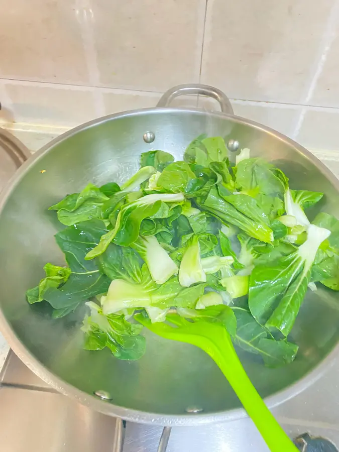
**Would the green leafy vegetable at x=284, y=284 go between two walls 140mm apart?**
yep

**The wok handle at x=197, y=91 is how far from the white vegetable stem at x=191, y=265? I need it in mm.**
approximately 216mm

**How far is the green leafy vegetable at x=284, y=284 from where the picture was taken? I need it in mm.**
approximately 553mm

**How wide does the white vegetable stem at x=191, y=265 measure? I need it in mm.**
approximately 23mm

